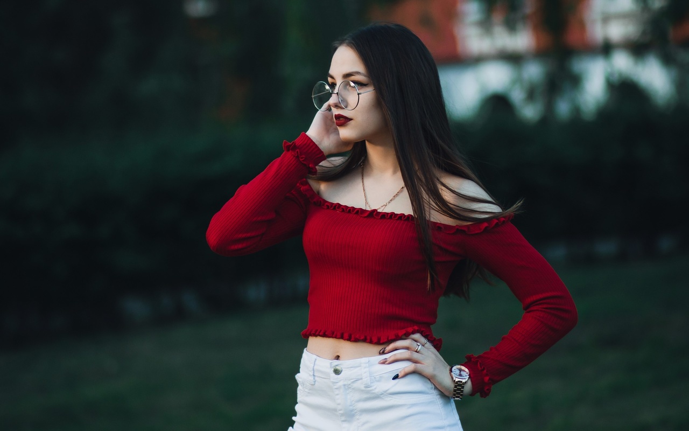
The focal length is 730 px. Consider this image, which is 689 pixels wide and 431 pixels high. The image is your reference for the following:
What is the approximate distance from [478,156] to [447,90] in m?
7.10

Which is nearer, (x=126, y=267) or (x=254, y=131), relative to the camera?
(x=126, y=267)

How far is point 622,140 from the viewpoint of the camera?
10.8 m

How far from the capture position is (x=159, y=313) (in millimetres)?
8727

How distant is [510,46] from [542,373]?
20.9 ft

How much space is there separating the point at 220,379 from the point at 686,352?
412 cm

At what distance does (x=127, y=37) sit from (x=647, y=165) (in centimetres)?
820

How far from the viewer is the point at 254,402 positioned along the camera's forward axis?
19.3 ft

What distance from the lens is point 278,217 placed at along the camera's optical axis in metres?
2.57

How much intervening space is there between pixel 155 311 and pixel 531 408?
4.87m

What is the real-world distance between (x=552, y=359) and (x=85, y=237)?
194 inches

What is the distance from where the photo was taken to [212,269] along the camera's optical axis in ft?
29.1

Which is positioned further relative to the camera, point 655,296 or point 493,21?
point 493,21

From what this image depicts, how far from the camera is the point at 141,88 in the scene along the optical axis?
1164cm

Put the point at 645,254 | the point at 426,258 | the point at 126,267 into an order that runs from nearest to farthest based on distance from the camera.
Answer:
the point at 426,258 < the point at 126,267 < the point at 645,254

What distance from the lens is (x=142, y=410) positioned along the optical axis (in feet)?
19.0

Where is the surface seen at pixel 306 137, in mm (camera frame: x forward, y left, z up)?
(2500, 131, 266)

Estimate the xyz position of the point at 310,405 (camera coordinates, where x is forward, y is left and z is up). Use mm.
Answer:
(2318, 107, -602)

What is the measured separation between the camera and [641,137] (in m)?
10.8

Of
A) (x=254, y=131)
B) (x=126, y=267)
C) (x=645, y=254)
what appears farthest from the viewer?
(x=645, y=254)

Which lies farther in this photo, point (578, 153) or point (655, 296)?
point (578, 153)

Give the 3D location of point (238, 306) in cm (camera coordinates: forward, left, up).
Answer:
(916, 132, -113)

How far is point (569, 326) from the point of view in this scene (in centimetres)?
235
